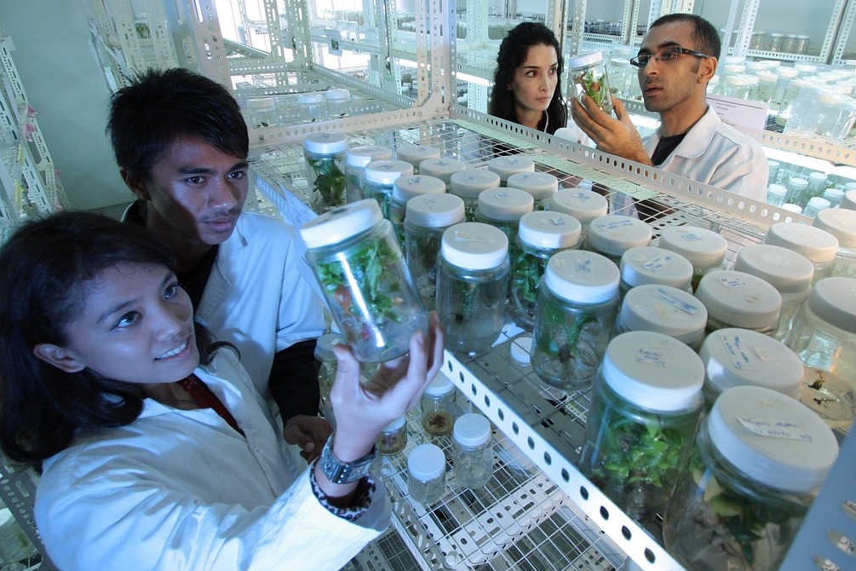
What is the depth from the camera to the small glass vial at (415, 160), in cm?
104.7
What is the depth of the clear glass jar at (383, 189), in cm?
92.9
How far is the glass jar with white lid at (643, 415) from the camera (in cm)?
46.9
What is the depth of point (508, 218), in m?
0.785
